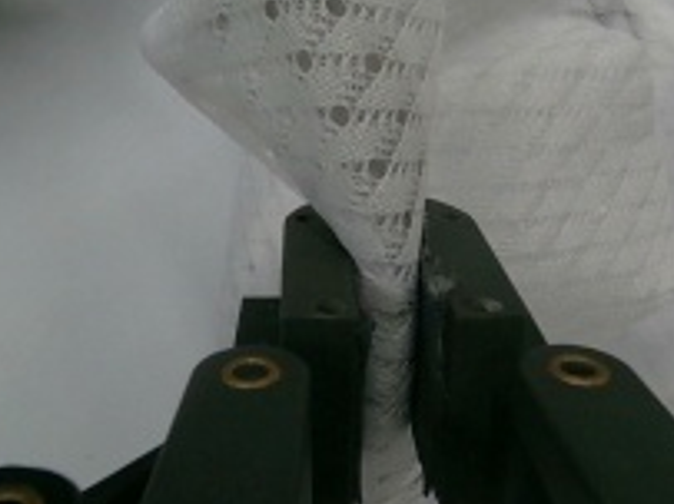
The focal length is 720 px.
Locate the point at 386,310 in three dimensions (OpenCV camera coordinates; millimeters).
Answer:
(7, 8, 96)

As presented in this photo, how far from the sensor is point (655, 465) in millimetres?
61

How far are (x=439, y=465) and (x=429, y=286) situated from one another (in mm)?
21

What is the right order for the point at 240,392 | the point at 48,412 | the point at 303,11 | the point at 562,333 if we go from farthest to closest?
the point at 48,412 > the point at 562,333 > the point at 303,11 > the point at 240,392

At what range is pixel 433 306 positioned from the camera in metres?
0.085

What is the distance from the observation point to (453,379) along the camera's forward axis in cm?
8.1

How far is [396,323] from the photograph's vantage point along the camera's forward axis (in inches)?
3.76

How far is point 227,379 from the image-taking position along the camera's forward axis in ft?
0.239

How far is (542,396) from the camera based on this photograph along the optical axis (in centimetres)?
7.0

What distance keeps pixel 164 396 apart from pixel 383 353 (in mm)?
97

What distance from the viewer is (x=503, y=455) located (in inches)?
3.21

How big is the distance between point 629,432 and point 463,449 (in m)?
0.022

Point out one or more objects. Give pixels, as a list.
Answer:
- mesh cloth [360, 54]

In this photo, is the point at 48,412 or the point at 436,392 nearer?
the point at 436,392

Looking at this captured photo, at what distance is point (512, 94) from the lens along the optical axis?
0.504ft

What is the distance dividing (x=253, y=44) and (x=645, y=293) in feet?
0.342

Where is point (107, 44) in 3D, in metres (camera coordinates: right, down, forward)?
(-0.085, -0.077, 0.265)
